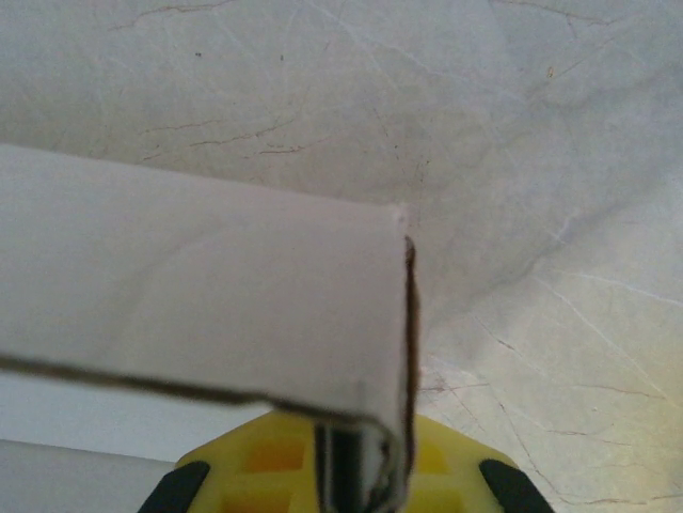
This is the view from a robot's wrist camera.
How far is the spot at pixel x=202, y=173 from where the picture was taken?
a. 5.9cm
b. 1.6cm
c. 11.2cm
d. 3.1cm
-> c
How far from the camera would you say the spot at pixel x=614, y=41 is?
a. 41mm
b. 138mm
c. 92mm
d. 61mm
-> c
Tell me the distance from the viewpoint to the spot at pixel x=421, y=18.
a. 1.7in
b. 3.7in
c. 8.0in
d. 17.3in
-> b
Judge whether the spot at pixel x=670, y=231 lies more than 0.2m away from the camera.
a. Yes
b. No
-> b
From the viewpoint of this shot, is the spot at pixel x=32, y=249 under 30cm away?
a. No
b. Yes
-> b
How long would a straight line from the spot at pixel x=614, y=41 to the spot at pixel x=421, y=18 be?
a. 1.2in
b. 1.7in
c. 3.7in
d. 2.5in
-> b
